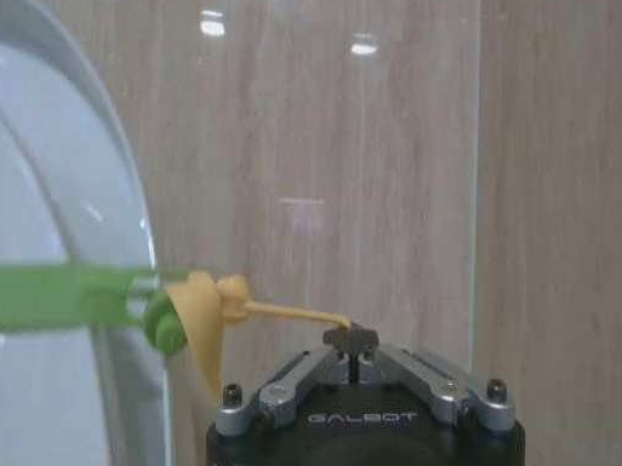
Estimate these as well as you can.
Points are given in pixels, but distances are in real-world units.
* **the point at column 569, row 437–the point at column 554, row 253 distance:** 13.1 cm
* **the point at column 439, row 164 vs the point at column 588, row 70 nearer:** The point at column 588, row 70
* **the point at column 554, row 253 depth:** 37.8 cm
